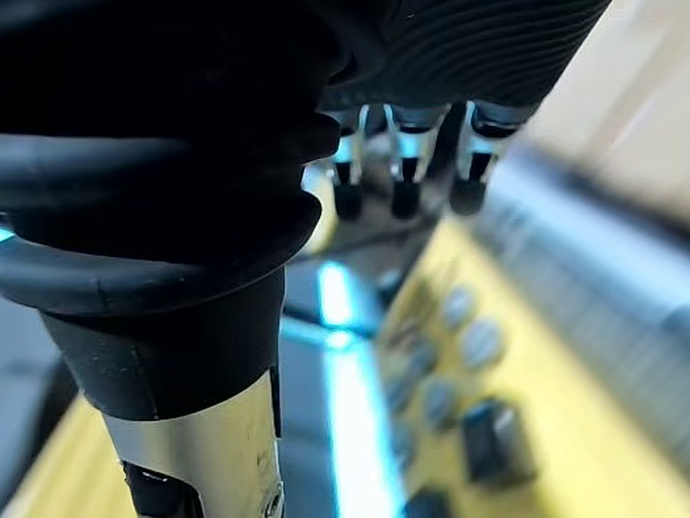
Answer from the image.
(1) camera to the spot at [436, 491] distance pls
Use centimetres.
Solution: It's roughly 59 centimetres from the lens.
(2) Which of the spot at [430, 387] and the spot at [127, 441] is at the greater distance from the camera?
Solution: The spot at [430, 387] is more distant.
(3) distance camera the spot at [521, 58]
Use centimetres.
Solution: Around 7 centimetres.
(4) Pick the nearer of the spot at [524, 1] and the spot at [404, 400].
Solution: I'd say the spot at [524, 1].
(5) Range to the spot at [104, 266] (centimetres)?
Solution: Close to 5 centimetres.
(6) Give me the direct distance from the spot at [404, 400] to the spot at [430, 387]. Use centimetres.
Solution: It's about 8 centimetres.
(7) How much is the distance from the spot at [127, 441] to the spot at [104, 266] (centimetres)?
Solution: Estimated: 3 centimetres.
